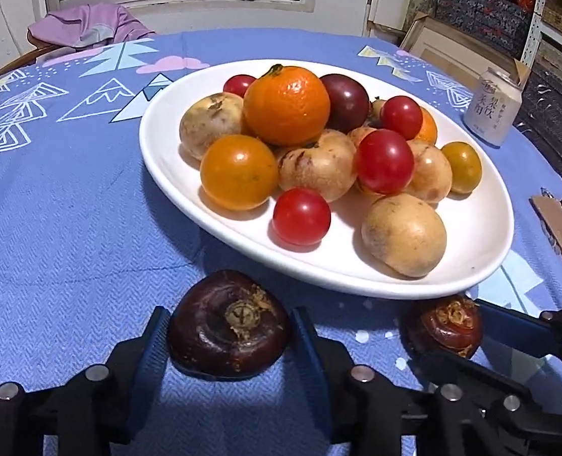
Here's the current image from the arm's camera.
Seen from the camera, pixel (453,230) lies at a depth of 7.2 inches.
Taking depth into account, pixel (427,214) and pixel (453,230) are 2.6 inches apart.
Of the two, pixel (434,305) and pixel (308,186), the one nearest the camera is pixel (434,305).
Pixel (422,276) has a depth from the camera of 5.7 inches.
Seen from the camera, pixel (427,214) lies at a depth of 5.4 inches.
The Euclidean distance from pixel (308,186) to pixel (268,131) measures 1.3 inches.
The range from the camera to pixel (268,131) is 5.9 inches.
